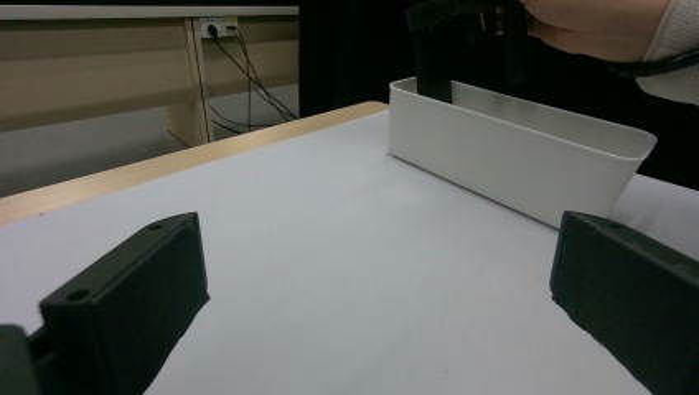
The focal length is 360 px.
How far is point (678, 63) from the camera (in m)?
0.286
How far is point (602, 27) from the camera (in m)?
0.305
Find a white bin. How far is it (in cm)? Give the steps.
Position in the image: (549, 160)
Edges: (389, 124), (625, 185)
Apparent size = sqrt((625 - 389)**2 + (185 - 124)**2) = 244 px
True size ~ 25.8 cm
Distance from the camera = focal length * true size / apparent size = 360 * 25.8 / 244 = 38.1 cm
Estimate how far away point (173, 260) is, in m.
0.075
